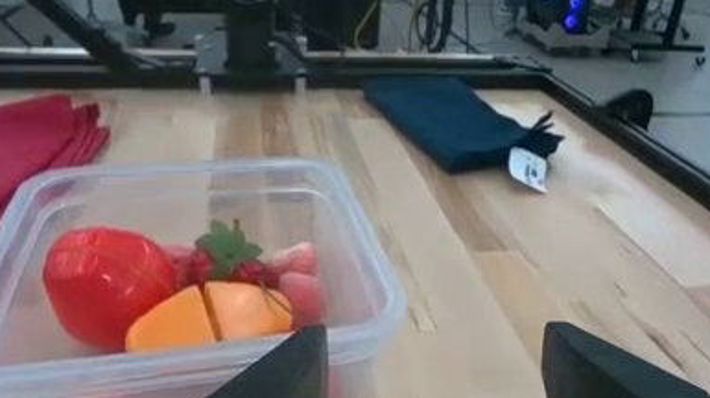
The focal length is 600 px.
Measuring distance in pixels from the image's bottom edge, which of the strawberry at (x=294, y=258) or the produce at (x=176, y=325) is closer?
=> the produce
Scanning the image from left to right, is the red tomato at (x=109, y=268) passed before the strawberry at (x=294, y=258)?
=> yes
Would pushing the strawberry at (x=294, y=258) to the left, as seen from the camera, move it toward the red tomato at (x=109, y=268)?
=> yes
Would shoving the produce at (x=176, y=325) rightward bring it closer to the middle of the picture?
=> yes
